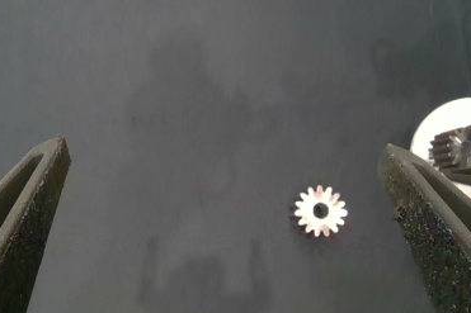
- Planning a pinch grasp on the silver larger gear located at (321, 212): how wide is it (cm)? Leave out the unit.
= 5
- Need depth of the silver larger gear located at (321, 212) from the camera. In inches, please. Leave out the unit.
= 17
